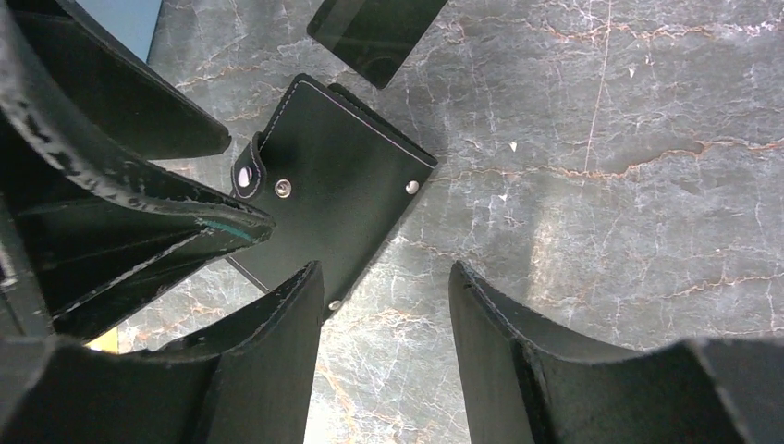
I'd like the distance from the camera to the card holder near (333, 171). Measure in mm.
Around 191 mm

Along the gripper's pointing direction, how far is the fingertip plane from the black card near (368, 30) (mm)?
Around 118 mm

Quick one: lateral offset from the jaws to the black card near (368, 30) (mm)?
9 mm left

